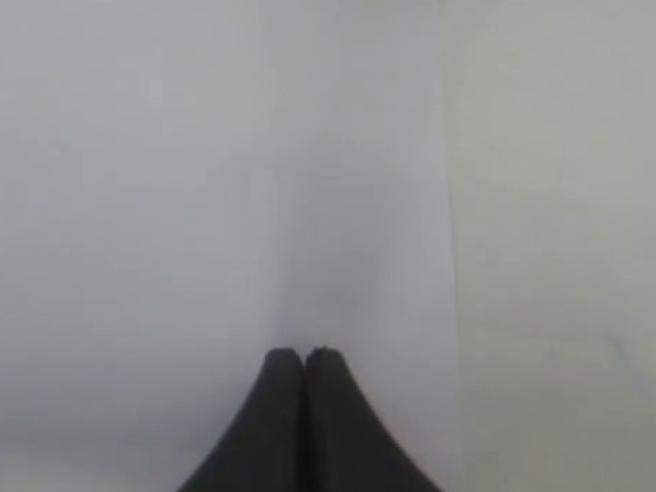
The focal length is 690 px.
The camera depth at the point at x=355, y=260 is 5.2 inches.
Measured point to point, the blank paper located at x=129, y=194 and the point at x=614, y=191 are 3.7 inches apart.
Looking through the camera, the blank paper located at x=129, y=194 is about 5.0 inches away.
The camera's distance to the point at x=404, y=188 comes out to 5.2 inches.
